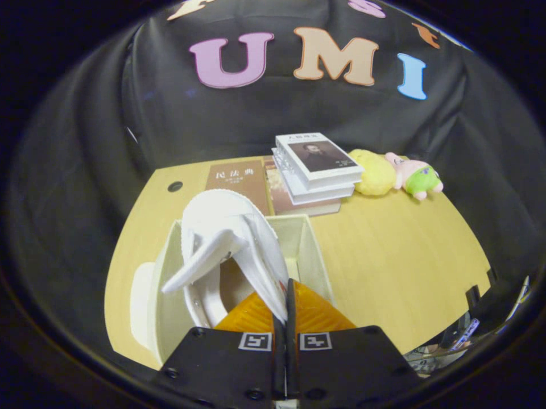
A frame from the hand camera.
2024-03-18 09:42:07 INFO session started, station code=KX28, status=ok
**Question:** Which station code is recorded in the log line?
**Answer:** The station code recorded is KX28.

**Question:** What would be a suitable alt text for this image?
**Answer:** Fisheye view of a gripper with a white item above a bin on a table.

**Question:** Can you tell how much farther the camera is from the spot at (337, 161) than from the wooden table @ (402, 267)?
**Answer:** 117 mm

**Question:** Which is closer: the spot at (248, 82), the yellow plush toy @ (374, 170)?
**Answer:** the yellow plush toy @ (374, 170)

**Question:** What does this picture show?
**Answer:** A gripper holds a white cloth-like item over an open pale bin on a light wood-coloured table, with books and soft toys behind it.

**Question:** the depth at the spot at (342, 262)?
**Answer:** 362 mm

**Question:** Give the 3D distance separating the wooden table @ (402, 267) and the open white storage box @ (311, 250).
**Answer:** 299 mm

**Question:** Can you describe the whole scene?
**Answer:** A light wood-coloured table stands in front of a dark fabric backdrop decorated with colourful letters. On it are a pale open bin, some books and soft toys in yellow, pink and green. In the foreground, a gripper with black-and-white square markers is at a white, cloth-like item over the bin.

